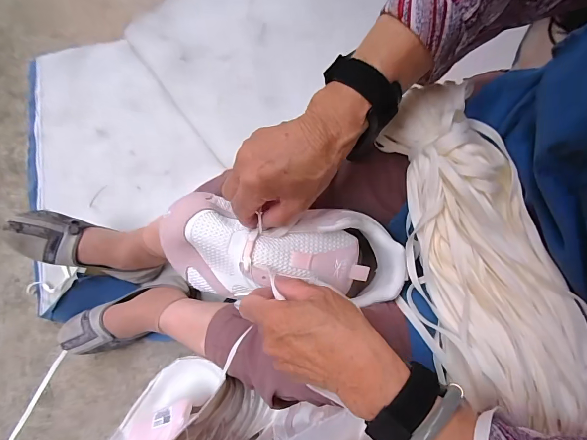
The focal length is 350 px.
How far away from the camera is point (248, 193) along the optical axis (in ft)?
0.963

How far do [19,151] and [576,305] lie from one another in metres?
1.031

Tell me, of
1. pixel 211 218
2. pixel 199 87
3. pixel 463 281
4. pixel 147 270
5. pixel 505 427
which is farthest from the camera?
pixel 199 87

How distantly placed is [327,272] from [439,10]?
0.764 feet

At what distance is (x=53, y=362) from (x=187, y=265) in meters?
0.514

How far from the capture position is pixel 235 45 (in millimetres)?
875

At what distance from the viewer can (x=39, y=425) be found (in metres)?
0.652

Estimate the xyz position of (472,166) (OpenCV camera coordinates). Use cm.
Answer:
(15.8, -4.5, 30.0)

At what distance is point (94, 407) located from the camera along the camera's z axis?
26.14 inches

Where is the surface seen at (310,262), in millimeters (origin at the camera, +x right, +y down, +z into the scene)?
(19, 45, 349)

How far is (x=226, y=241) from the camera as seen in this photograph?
0.349 m

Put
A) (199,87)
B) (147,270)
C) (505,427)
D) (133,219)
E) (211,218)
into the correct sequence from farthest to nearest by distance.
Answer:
1. (199,87)
2. (133,219)
3. (147,270)
4. (211,218)
5. (505,427)

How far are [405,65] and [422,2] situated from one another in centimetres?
4.0

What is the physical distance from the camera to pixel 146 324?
23.55 inches

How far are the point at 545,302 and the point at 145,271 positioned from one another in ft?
2.043

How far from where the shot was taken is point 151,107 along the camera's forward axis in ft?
2.766

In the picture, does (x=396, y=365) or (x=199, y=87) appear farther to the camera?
(x=199, y=87)

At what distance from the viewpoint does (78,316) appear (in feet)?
2.098

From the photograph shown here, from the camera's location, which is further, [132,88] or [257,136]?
[132,88]

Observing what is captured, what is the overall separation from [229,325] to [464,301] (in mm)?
281

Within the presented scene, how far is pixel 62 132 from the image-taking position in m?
0.840

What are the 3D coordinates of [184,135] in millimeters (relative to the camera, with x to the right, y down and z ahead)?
(-235, -179, 825)

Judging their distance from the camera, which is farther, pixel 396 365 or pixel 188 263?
pixel 188 263
